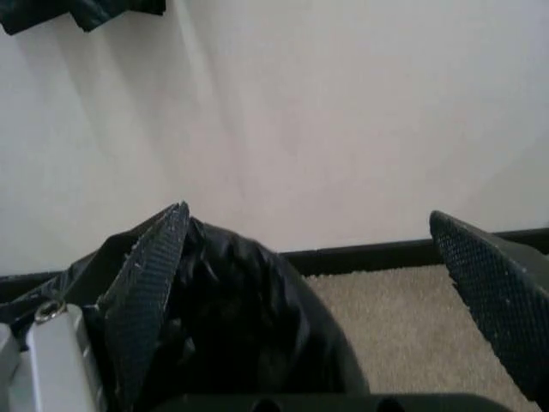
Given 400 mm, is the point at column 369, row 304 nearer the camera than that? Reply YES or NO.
NO.
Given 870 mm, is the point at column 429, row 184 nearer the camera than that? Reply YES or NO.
YES.
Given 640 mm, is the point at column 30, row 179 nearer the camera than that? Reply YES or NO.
YES.
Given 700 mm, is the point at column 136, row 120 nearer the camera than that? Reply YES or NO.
YES.
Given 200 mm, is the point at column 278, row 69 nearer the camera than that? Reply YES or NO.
NO.
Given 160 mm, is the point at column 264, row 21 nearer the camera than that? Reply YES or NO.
NO.
